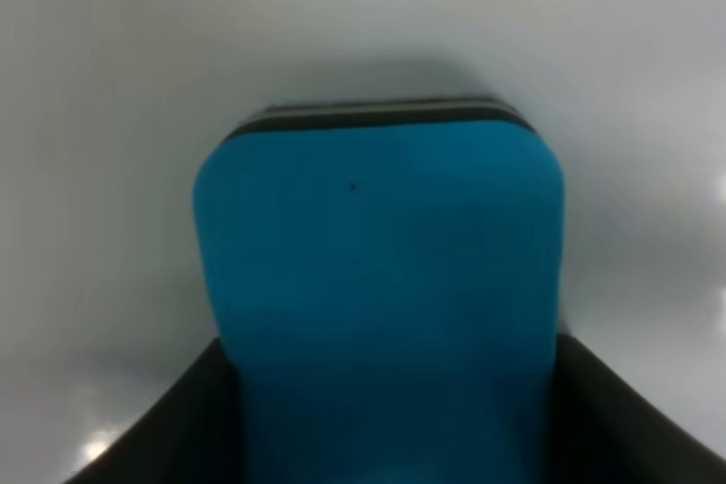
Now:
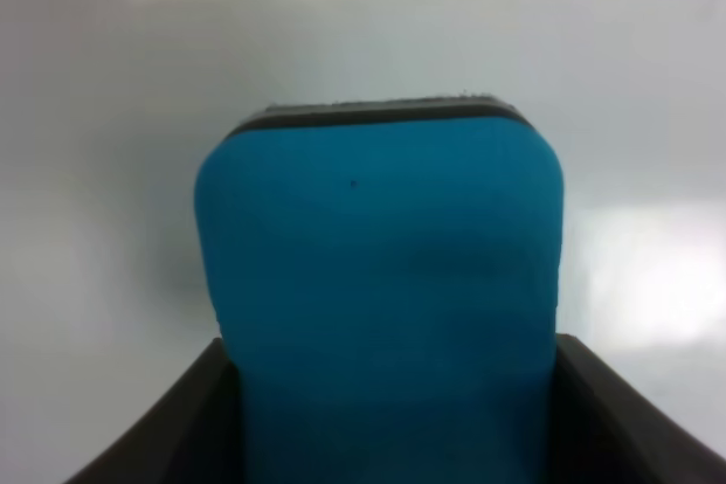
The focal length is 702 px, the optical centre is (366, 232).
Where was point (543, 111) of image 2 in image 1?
out of view
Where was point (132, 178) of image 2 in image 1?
out of view
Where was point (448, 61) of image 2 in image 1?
out of view
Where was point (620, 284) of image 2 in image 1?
out of view
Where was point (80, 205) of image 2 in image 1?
out of view
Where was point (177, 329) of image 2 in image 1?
out of view
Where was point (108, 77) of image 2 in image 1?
out of view
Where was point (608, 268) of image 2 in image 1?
out of view
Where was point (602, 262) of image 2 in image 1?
out of view
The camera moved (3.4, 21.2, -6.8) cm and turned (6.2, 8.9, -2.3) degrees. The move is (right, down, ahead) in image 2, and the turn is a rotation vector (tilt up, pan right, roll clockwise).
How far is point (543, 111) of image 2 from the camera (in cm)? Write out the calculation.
In image 1: out of view, so can't triangulate
Estimated depth: about 22.3 cm
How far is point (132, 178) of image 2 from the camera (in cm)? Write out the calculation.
In image 1: out of view, so can't triangulate
Estimated depth: about 22.8 cm
